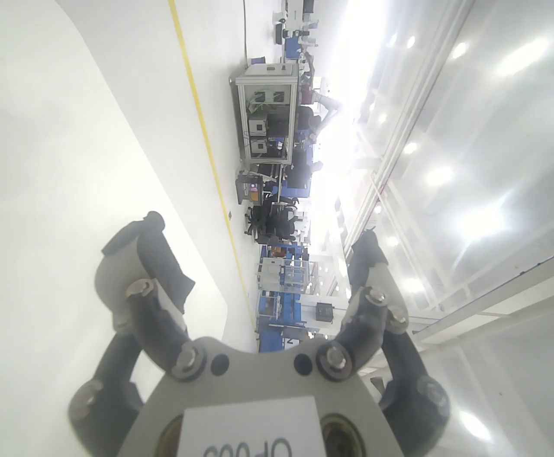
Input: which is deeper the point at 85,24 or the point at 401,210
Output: The point at 401,210
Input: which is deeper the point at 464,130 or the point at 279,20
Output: The point at 279,20
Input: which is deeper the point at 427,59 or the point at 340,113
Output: The point at 427,59
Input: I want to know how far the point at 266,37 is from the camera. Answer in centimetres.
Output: 448 cm
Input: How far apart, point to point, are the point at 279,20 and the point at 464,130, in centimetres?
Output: 475 cm
